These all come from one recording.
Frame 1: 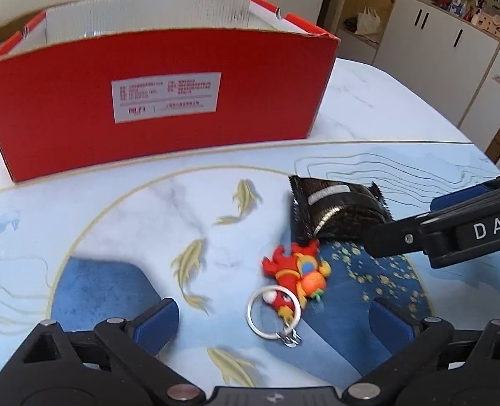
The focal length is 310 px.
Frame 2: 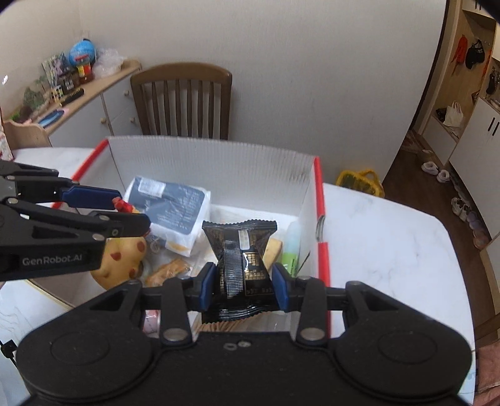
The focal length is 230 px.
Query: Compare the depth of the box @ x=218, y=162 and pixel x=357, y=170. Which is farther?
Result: Pixel x=357, y=170 is farther.
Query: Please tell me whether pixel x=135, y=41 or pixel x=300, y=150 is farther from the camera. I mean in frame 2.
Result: Pixel x=300, y=150.
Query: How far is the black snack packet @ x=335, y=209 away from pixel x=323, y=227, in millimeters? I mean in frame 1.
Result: Best guess: 14 mm.
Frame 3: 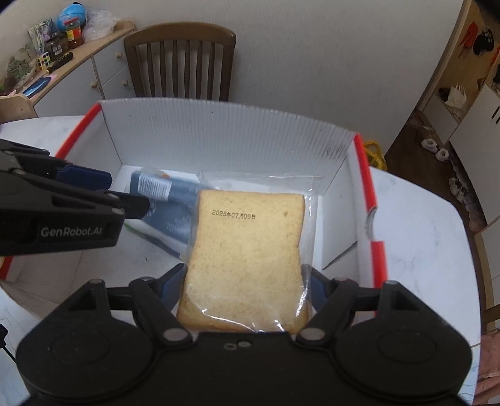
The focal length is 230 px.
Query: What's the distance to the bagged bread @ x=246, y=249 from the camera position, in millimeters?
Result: The depth is 135 mm.
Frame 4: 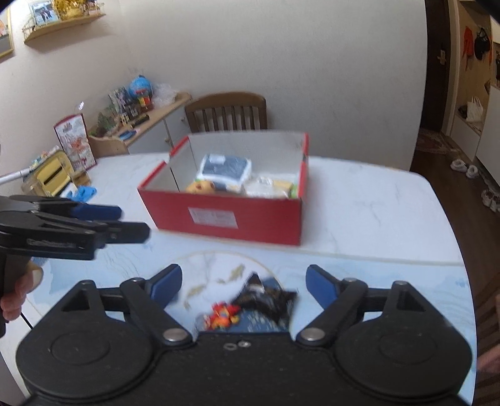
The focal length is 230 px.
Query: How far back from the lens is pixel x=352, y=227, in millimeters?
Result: The depth is 384 mm.
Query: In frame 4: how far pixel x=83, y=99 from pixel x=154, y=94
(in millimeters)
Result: My estimate is 412 mm.
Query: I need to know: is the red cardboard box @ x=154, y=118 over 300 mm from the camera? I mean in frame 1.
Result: no
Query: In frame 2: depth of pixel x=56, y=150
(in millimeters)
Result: I'd estimate 433 mm.
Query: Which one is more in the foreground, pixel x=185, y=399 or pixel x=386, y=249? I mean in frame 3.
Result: Pixel x=185, y=399, I think.
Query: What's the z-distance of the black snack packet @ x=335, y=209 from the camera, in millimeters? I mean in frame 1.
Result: About 192 mm from the camera.
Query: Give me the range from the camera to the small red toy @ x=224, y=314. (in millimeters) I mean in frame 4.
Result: It's 291 mm away.
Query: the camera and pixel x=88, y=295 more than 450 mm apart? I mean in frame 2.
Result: no
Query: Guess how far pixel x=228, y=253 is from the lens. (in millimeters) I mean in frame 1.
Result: Depth: 192 mm.
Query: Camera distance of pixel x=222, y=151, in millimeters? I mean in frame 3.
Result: Roughly 244 mm.
